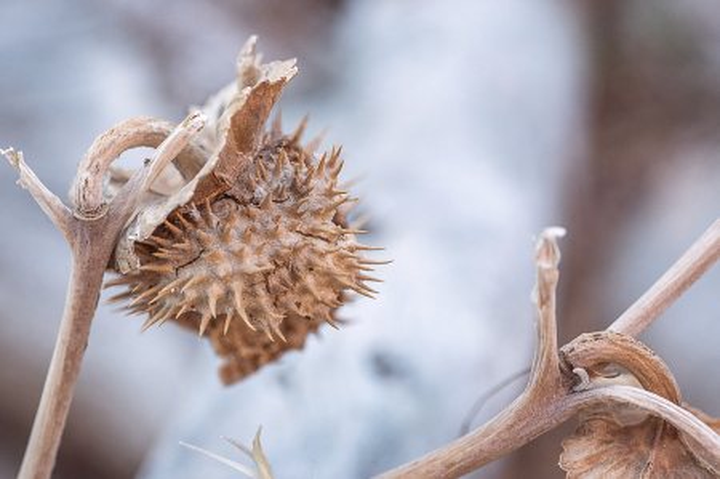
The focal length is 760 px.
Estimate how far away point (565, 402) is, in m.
0.108
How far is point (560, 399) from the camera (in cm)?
10.8
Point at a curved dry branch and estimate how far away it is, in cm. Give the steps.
Position in the image: (117, 148)
Opposite edges: (76, 183), (196, 143)
Span in pixels = sqrt((196 - 76)^2 + (183 - 143)^2) = 126 px
Real span ≈ 1.8 cm
Depth = focal length * real span / span in pixels = 760 * 1.8 / 126 = 10.9 cm
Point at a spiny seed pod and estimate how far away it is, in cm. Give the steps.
Position in the image: (250, 252)
Opposite edges: (144, 329), (340, 162)
Span in pixels = sqrt((340 - 144)^2 + (329 - 162)^2) = 257 px
Real span ≈ 3.7 cm
Depth = focal length * real span / span in pixels = 760 * 3.7 / 257 = 10.9 cm
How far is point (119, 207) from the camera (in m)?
0.107
